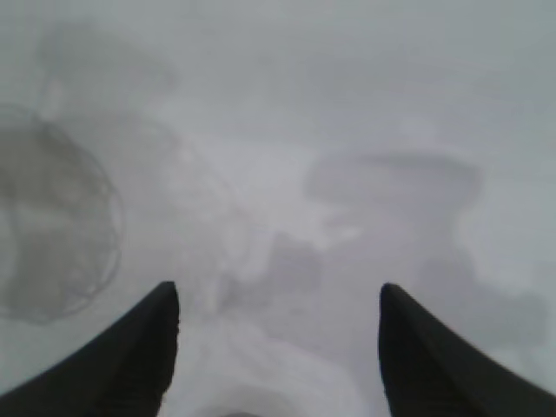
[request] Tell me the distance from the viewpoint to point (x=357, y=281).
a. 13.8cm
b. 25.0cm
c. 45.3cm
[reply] b.
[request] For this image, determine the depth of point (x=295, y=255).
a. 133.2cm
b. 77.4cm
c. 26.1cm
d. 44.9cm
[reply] c.
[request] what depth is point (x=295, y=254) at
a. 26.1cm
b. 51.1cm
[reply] a.
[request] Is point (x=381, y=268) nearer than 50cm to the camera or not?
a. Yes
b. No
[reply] a.
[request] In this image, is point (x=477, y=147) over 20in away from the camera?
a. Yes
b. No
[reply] b.
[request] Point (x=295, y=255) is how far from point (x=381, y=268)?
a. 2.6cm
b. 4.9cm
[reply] b.
